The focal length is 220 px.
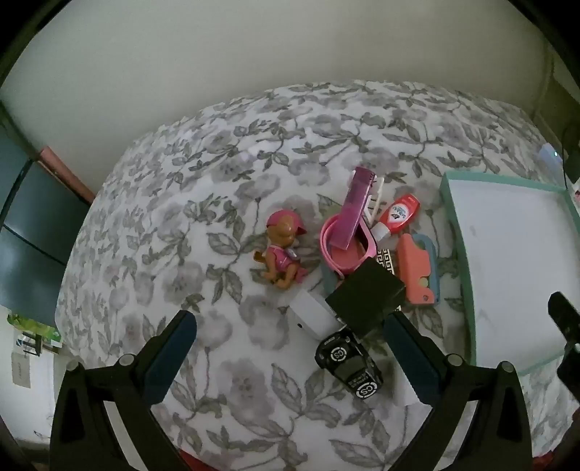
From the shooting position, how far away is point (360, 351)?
14.7 centimetres

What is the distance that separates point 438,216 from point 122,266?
49.0 cm

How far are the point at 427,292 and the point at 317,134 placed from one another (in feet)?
0.907

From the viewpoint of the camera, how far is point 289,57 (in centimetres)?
37.8

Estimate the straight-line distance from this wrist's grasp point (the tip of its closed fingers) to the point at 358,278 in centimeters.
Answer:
6.5

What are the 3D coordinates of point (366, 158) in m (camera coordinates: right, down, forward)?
(0.105, -0.123, 0.272)

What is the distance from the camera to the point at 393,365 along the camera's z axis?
16.8cm

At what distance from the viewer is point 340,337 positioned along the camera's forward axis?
0.150 metres

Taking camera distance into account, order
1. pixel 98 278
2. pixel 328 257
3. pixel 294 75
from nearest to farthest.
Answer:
pixel 328 257, pixel 98 278, pixel 294 75

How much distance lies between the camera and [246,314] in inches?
8.93

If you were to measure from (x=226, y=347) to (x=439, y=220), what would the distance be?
27.7 centimetres

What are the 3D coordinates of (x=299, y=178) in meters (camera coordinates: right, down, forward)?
(0.014, -0.093, 0.286)

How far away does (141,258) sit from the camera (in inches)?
12.23

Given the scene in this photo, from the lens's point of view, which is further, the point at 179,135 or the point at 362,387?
the point at 179,135

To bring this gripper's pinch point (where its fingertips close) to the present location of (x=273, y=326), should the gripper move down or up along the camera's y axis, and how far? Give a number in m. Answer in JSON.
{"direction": "down", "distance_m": 0.043}

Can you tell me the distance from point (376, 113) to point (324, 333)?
0.354 m

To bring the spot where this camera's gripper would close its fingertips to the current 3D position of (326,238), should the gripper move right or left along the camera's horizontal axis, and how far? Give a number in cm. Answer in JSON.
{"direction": "right", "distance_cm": 3.5}

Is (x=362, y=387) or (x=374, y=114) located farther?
(x=374, y=114)

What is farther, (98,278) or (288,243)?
(98,278)

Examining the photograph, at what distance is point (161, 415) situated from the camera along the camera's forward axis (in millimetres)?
191

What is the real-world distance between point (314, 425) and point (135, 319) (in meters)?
0.283

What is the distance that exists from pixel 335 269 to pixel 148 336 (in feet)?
0.860

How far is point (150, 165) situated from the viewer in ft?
1.465

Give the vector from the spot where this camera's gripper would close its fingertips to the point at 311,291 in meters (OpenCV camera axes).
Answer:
(0.022, 0.007, 0.089)

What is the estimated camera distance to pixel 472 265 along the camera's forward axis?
176mm

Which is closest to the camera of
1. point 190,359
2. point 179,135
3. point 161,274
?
point 190,359

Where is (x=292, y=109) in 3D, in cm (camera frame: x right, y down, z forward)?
(0.7, -26.9, 37.0)
